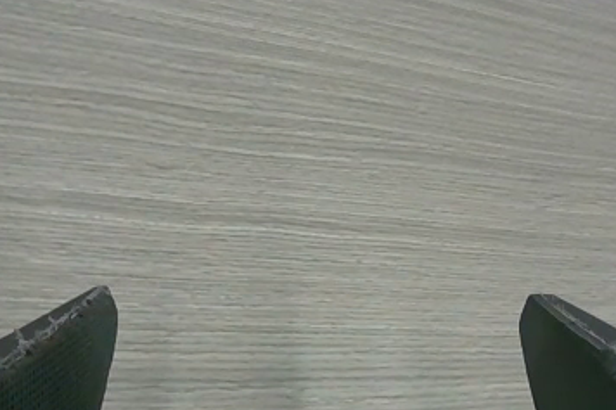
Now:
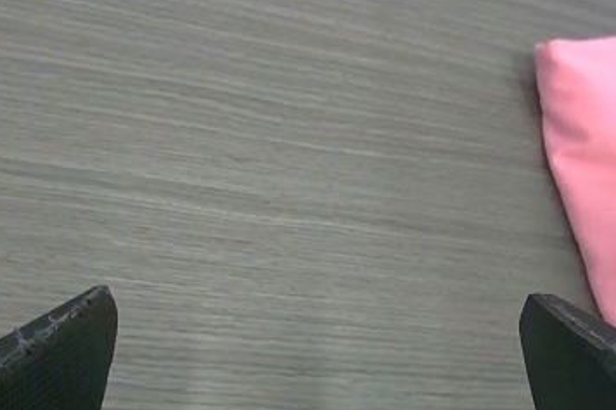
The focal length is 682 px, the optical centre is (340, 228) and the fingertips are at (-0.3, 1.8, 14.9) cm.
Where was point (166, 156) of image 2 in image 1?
[84, 167]
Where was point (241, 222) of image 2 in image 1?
[169, 232]
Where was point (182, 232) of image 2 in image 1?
[105, 246]
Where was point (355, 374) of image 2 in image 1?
[300, 382]
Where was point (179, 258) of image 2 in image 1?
[103, 273]
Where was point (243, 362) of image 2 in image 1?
[179, 379]
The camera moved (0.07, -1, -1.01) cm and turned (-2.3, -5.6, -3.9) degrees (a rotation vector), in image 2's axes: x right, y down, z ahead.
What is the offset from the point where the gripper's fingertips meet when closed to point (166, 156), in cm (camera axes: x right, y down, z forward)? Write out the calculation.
In image 1: (84, 167)
Lens distortion: small
Without the rotation = (84, 167) rotated by (2.3, 5.6, 3.9) degrees = (162, 127)
Parallax in y = 127 - 156 = -29 px
Pixels from centre = 127 - 228 = -101 px
Depth = (focal length * move down - pixels from centre * move ahead) / parallax = (682 * (-1) - (-101) * (-1.01)) / (-29) = (-682 - 102.01) / (-29) = -784.01 / (-29) = 27.0 cm
Right of the camera = (x - centre x) * depth / focal length = (166 - 340) * 27.0 / 682 = -6.9 cm
Down from the camera = (y - centre y) * depth / focal length = (156 - 228) * 27.0 / 682 = -2.9 cm
Offset = (right, down, depth) - fingertips = (-6.9, -2.9, 27.0) - (-0.3, 1.8, 14.9) = (-6.6, -4.7, 12.1) cm
Would the fingertips close on that exact spot? no
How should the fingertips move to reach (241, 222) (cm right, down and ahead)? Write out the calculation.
In image 1: (169, 232)
Lens distortion: small
Without the rotation = (169, 232) rotated by (2.3, 5.6, 3.9) degrees = (239, 196)
Parallax in y = 196 - 222 = -26 px
Pixels from centre = 196 - 228 = -32 px
Depth = (focal length * move down - pixels from centre * move ahead) / parallax = (682 * (-1) - (-32) * (-1.01)) / (-26) = (-682 - 32.32) / (-26) = -714.32 / (-26) = 27.5 cm
Right of the camera = (x - centre x) * depth / focal length = (241 - 340) * 27.5 / 682 = -4.0 cm
Down from the camera = (y - centre y) * depth / focal length = (222 - 228) * 27.5 / 682 = -0.2 cm
Offset = (right, down, depth) - fingertips = (-4.0, -0.2, 27.5) - (-0.3, 1.8, 14.9) = (-3.7, -2.0, 12.6) cm
Would the fingertips close on that exact spot? no
